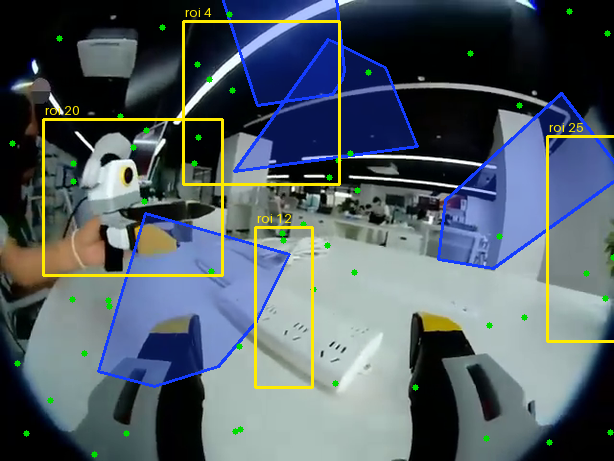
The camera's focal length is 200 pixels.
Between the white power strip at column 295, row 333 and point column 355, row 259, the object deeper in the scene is point column 355, row 259.
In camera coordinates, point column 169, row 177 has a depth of 14.8 feet.
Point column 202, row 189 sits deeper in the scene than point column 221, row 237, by 9.8 feet.
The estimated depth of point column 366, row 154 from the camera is 15.4 feet.
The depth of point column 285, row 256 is 1.6 feet.
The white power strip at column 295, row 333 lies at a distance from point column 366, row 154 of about 16.9 feet.
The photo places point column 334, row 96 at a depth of 8.5 feet.
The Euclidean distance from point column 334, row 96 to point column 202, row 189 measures 13.7 feet.
